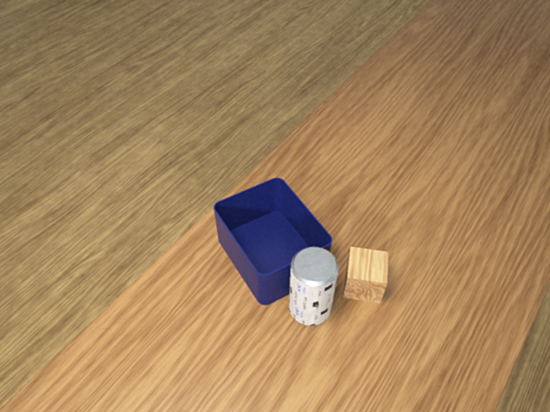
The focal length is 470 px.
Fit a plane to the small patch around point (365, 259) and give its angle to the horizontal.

roughly 0 deg

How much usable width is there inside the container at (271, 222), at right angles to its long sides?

roughly 12.8 cm

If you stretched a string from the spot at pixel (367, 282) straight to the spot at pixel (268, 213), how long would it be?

roughly 24.2 cm

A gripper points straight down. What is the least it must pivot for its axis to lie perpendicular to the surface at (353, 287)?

roughly 90 deg

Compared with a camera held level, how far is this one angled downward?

roughly 48 deg

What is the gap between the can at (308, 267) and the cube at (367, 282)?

roughly 2.4 cm

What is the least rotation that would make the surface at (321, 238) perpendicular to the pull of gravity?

roughly 90 deg

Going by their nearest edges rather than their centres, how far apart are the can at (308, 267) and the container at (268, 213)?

roughly 0.4 cm

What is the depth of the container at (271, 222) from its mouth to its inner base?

roughly 8.4 cm

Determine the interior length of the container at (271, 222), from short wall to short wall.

roughly 16.2 cm

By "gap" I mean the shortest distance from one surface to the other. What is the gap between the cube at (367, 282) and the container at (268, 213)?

roughly 3.0 cm

